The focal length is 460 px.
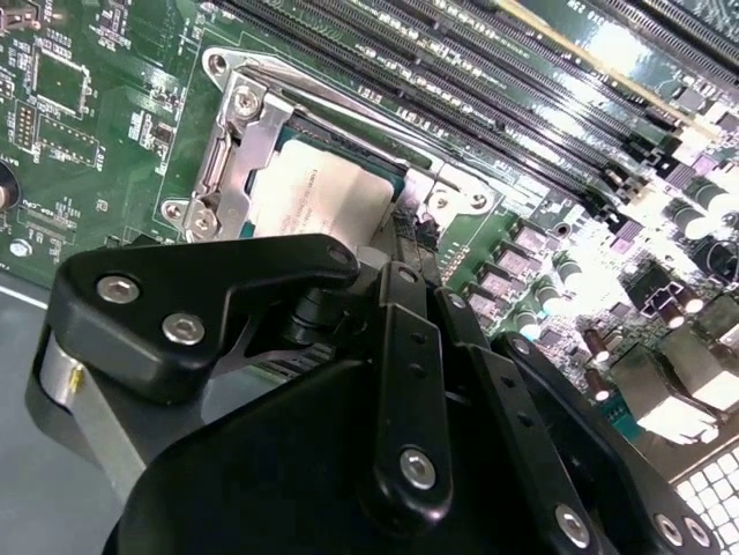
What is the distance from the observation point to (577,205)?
0.507 feet

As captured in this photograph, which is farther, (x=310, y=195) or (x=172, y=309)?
(x=310, y=195)

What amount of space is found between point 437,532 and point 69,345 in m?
0.061

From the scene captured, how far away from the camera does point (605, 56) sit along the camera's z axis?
129 millimetres

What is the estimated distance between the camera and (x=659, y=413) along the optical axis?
0.163 meters

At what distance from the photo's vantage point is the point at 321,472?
0.211 ft

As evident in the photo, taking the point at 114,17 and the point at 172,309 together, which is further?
the point at 114,17

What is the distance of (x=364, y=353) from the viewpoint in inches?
3.63

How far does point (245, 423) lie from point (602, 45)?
0.135m

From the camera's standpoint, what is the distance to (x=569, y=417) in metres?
0.100

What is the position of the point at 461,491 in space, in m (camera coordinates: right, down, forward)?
(0.015, 0.034, 0.071)

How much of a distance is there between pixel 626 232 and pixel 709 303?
2.47 inches

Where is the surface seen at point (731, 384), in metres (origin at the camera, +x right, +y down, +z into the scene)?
(0.125, 0.037, 0.155)

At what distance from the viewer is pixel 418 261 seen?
13.8cm

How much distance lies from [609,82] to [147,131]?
0.146 meters

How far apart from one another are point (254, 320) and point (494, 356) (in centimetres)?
5.2

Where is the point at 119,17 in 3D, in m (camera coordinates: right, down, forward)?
(-0.074, -0.077, 0.135)

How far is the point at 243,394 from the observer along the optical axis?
200 millimetres

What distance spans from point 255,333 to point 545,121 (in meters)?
0.106

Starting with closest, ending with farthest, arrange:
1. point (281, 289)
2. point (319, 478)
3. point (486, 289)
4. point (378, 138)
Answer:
1. point (319, 478)
2. point (281, 289)
3. point (378, 138)
4. point (486, 289)

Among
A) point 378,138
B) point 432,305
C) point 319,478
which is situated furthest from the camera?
point 378,138

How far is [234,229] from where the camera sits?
0.162m

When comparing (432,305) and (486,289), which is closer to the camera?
(432,305)
